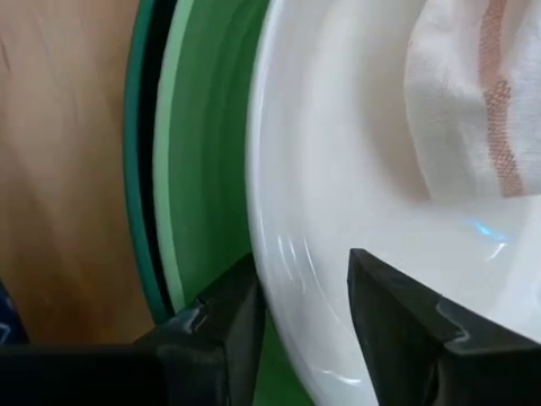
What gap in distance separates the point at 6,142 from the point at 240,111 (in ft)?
0.184

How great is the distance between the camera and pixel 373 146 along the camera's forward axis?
123mm

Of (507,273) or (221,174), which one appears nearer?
(221,174)

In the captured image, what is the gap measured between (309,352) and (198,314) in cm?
4.8

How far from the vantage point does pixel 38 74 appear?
0.298ft

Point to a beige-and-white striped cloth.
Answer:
(513, 91)

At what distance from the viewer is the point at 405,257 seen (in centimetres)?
13.5

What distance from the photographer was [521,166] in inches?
4.57

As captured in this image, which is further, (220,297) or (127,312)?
(127,312)

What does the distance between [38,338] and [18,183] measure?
0.127 feet

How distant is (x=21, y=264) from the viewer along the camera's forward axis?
88mm

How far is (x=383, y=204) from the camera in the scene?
129 mm

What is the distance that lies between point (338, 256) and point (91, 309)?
0.239 feet

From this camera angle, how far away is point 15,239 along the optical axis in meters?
0.087

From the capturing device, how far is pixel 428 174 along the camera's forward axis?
0.421 feet

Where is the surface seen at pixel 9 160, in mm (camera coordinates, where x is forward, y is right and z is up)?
(87, -62, 10)

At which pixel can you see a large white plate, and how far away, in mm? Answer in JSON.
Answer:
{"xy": [369, 203], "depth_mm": 125}

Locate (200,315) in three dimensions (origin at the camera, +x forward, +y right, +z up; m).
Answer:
(0.065, -0.012, -0.020)

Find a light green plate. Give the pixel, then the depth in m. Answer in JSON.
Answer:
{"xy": [203, 169], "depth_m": 0.087}

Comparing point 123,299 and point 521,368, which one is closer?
point 521,368
